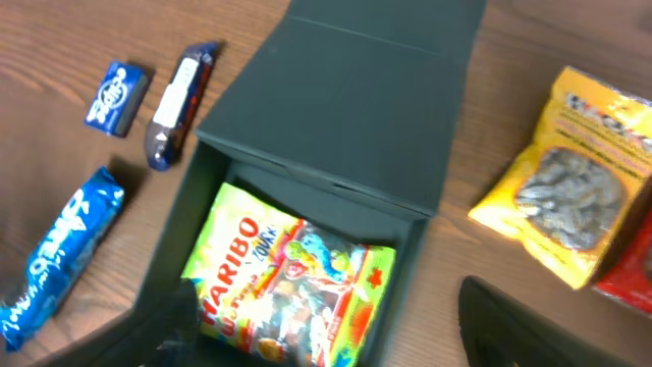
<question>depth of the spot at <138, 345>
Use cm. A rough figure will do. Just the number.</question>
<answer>6</answer>
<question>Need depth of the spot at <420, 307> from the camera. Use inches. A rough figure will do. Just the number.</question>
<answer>12</answer>
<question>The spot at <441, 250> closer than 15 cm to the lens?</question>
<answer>Nope.</answer>
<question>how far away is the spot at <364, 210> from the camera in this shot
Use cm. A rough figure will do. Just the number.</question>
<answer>32</answer>
